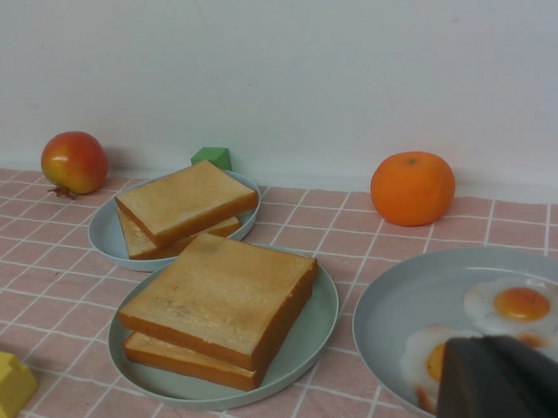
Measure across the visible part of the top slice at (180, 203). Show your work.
Actual span ≈ 11.6 cm
Edges: (134, 222), (238, 181)
Span in pixels = √((238 − 134)² + (222 − 181)²) = 112 px
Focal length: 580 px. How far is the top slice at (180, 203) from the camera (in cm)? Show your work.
Depth = focal length × actual span ÷ span in pixels = 580 × 11.6 ÷ 112 = 60.1 cm
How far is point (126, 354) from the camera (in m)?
0.45
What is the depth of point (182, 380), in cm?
43.2
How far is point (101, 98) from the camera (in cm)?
72.7
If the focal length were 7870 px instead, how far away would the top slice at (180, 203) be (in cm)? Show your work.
Depth = focal length × actual span ÷ span in pixels = 7870 × 11.6 ÷ 112 = 815.1 cm
